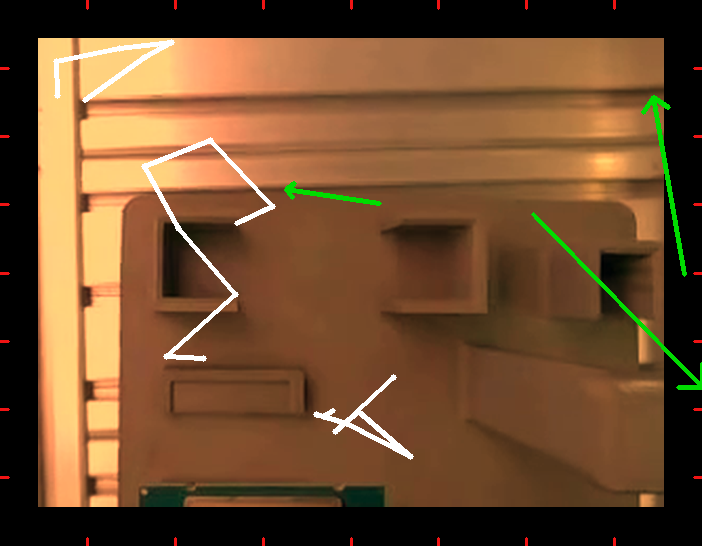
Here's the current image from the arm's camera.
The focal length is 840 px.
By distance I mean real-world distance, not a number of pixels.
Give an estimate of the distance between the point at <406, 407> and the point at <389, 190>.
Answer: 92 millimeters
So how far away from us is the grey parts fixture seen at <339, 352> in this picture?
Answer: 353 millimeters
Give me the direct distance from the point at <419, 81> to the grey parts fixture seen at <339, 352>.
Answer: 122 millimeters
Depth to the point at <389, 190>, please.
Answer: 366 millimeters
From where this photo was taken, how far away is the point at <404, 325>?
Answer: 357 millimeters
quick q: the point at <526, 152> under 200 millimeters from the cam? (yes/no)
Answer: no
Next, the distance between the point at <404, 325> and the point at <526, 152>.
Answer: 93 millimeters
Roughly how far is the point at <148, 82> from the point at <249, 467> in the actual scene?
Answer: 168 millimeters
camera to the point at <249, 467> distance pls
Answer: 344 millimeters
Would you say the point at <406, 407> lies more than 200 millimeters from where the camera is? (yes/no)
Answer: yes
